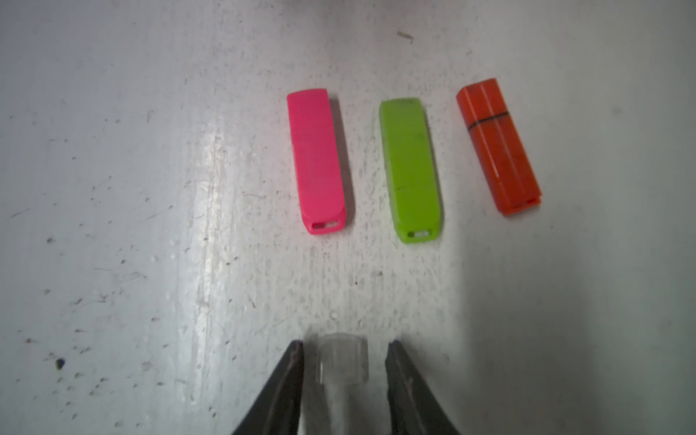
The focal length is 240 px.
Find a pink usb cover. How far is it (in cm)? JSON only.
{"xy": [317, 169], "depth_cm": 9.8}
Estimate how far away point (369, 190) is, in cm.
10.6
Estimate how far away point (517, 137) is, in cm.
10.2
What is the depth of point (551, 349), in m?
0.099
